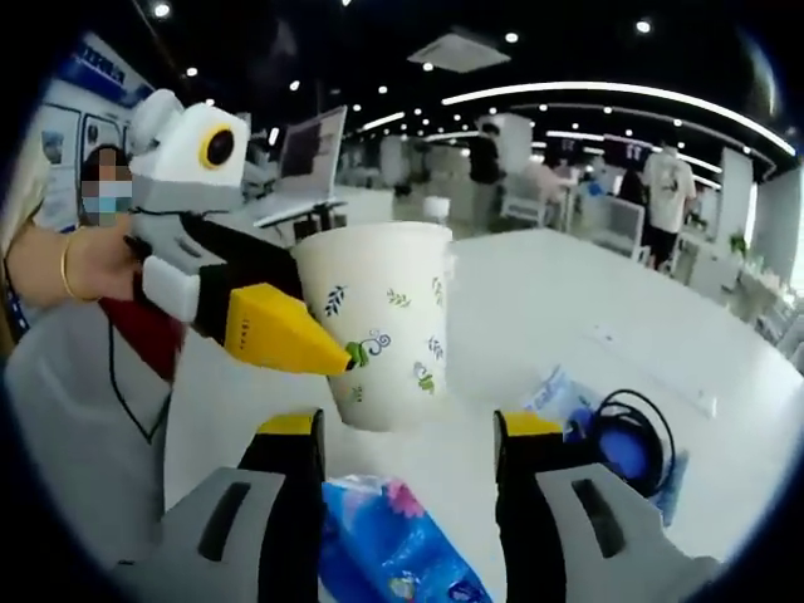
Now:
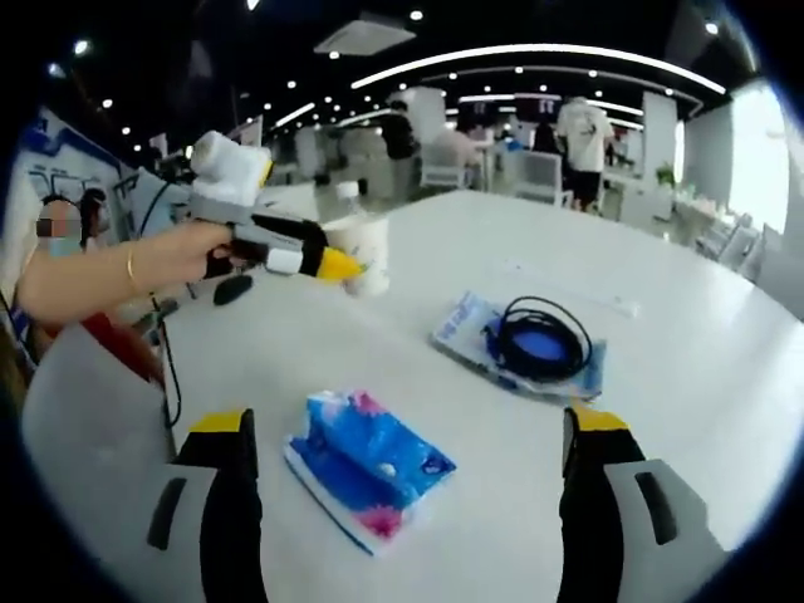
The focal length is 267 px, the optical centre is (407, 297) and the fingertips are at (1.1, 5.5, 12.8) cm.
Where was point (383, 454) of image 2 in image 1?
[407, 568]
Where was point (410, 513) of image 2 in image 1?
out of view
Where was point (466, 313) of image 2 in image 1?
[551, 395]
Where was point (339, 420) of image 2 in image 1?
[363, 515]
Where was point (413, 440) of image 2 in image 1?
[449, 556]
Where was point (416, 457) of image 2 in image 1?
[445, 579]
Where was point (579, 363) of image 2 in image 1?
[660, 480]
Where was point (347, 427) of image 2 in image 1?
[369, 528]
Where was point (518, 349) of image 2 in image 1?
[601, 455]
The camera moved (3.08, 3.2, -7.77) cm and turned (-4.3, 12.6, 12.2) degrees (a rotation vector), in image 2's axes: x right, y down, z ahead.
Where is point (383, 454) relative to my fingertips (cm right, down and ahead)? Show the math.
Same point in image 1: (407, 568)
Lens distortion: too large to triangulate
Estimated depth: about 19.2 cm
Right of the camera: about -1.9 cm
Down from the camera: about 12.9 cm
Offset = (right, down, depth) - fingertips = (-1.9, 12.9, 19.2) - (1.1, 5.5, 12.8) = (-3.0, 7.4, 6.4) cm
Between the fingers? no
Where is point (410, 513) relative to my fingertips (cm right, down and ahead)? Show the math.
Same point in image 1: out of view, so can't triangulate
Estimated depth: about 15.5 cm
Right of the camera: about 0.2 cm
Down from the camera: about 16.6 cm
Offset = (right, down, depth) - fingertips = (0.2, 16.6, 15.5) - (1.1, 5.5, 12.8) = (-0.9, 11.1, 2.7) cm
Between the fingers? no
